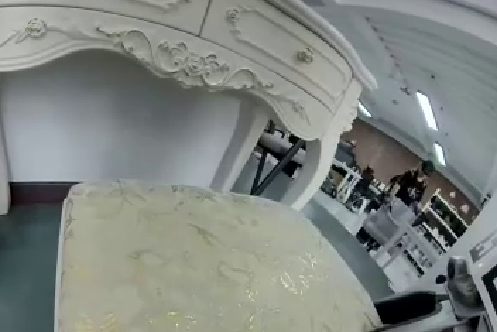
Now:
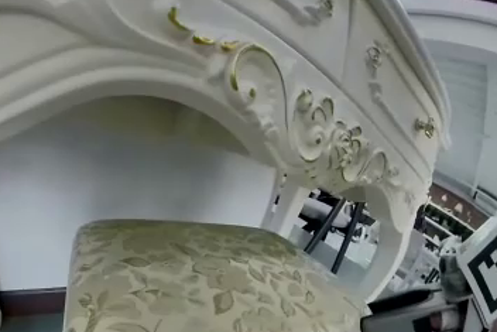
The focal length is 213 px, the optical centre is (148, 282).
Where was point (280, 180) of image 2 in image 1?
[244, 113]
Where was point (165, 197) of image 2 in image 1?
[143, 116]
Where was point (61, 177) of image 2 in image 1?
[65, 96]
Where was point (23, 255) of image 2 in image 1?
[33, 153]
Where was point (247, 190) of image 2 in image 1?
[214, 118]
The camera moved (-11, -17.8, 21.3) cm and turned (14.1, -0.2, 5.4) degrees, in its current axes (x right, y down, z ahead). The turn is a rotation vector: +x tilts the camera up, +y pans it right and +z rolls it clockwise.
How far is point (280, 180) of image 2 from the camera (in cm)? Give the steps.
In image 1: (244, 113)
Lens distortion: too large to triangulate
Depth ≈ 60.0 cm
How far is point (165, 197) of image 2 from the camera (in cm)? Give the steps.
In image 1: (143, 116)
Lens distortion: too large to triangulate
Depth ≈ 54.9 cm
